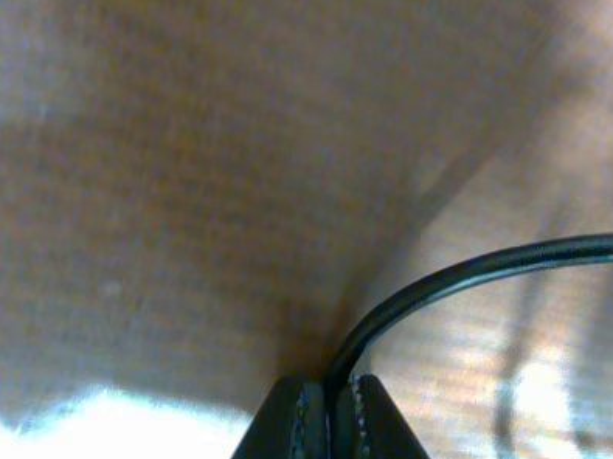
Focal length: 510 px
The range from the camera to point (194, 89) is 0.073 metres.
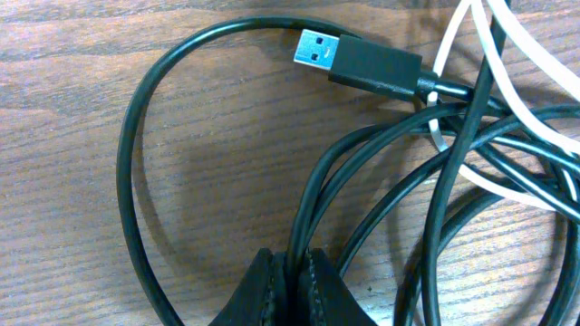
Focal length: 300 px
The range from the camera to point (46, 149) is 0.109 metres.
